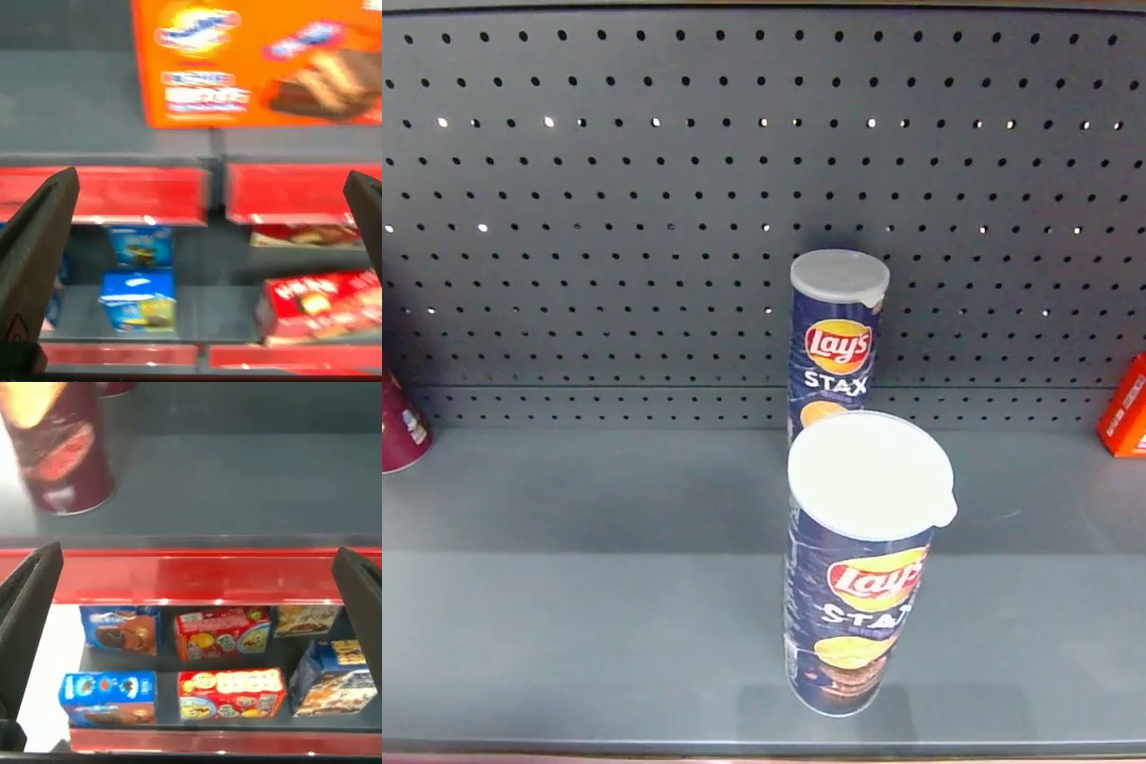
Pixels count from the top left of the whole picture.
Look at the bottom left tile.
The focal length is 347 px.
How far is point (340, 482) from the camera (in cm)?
27.2
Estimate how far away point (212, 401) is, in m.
0.37
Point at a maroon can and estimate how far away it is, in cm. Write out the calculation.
Pixel: (55, 446)
Edge pixels: (15, 451), (102, 437)
Span in pixels = √((102 - 15)² + (451 - 437)²) = 88 px
Real span ≈ 5.7 cm
Distance = focal length × real span / span in pixels = 347 × 5.7 / 88 = 22.5 cm
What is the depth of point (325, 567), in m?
0.23
